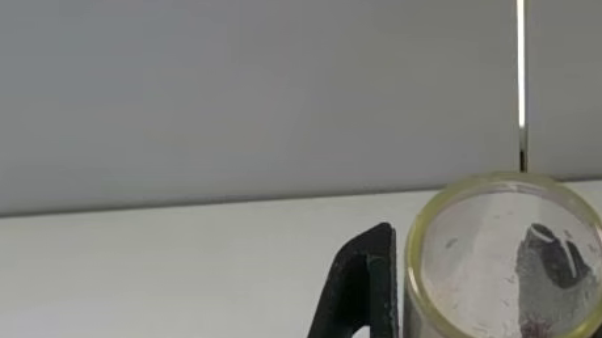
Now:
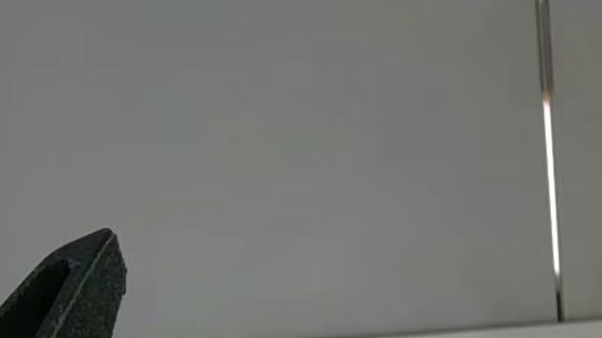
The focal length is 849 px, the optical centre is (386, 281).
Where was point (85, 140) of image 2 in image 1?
out of view
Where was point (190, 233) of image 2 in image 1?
[68, 57]
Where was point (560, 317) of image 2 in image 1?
[522, 178]
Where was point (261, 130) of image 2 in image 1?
out of view
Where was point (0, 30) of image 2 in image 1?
out of view
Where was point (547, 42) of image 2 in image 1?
out of view
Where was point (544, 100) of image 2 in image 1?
out of view
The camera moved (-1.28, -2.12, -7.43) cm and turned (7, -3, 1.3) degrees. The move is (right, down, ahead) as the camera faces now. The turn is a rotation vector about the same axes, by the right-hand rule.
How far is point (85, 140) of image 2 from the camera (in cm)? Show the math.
In image 1: out of view, so can't triangulate
Depth by eye ≈ 39.2 cm
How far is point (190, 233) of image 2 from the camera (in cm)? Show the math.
In image 1: (68, 57)
Lens distortion: small
Corrected for the turn = (68, 57) rotated by (-7, 3, -1.3) degrees = (121, 174)
Shift in x = 121 − 190 = -69 px
Pixels from centre = 121 − 386 = -265 px
Depth = (focal length × move right − pixels from centre × move ahead) ÷ shift = (849 × (-1.28) − (-265) × (-7.43)) ÷ (-69) = (-1086.72 − 1968.95) ÷ (-69) = -3055.67 ÷ (-69) = 44.3 cm
